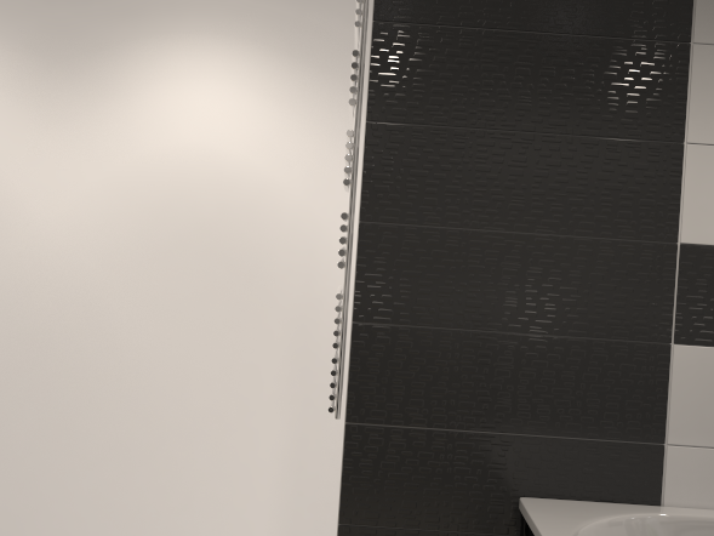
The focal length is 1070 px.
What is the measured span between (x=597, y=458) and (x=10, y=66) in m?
2.67

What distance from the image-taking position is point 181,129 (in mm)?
4164

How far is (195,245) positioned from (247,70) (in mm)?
709

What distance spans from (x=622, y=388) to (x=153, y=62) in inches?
87.7

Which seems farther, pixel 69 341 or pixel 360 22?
pixel 69 341

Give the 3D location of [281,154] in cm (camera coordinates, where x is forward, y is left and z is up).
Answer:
(417, 29, 44)

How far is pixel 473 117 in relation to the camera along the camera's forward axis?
9.75ft

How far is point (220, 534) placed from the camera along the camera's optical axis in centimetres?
422

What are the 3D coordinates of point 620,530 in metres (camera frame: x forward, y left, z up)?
(2.85, -0.69, -0.69)

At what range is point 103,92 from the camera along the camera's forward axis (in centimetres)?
416

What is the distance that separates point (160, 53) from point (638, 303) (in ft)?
7.05

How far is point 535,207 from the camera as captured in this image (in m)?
2.98

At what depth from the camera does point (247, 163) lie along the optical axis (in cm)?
417

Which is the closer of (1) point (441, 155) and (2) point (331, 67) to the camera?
(1) point (441, 155)

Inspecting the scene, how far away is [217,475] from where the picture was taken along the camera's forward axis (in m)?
4.21

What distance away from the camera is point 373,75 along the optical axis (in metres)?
2.97

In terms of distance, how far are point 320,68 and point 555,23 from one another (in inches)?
54.4

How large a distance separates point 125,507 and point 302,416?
0.77 m

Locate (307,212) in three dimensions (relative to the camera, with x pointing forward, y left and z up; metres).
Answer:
(4.17, 0.19, 0.22)

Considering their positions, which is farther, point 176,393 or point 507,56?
point 176,393

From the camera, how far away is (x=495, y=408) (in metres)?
3.00
